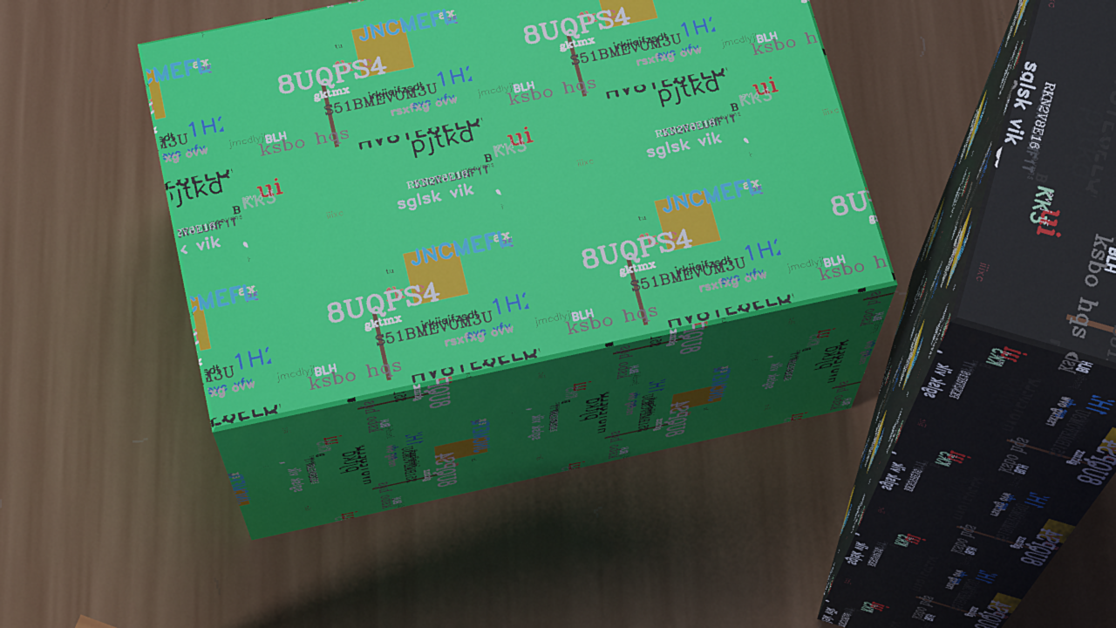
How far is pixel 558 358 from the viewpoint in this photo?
1.714 feet

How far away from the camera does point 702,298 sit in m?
0.526

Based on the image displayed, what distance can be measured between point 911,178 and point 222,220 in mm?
193

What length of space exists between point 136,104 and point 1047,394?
299 mm

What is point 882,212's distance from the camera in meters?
0.625

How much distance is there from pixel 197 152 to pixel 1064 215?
211 mm

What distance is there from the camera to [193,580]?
23.07 inches

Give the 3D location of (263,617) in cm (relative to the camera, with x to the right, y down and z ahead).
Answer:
(-7.1, 7.3, 58.3)

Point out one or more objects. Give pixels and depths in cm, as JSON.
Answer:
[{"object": "box", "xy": [508, 239], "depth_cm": 53.1}]

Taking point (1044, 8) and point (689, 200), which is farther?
point (689, 200)

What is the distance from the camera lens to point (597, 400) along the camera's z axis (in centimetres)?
55.4

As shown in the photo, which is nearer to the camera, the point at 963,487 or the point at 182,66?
the point at 963,487

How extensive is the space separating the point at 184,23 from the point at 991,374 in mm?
298

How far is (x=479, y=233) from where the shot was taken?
531 millimetres

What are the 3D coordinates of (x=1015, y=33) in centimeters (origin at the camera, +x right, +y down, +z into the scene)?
(8.7, -5.4, 46.1)

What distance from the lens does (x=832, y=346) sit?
557 millimetres

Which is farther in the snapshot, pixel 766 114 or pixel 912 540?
pixel 766 114

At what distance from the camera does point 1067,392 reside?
41.5 cm
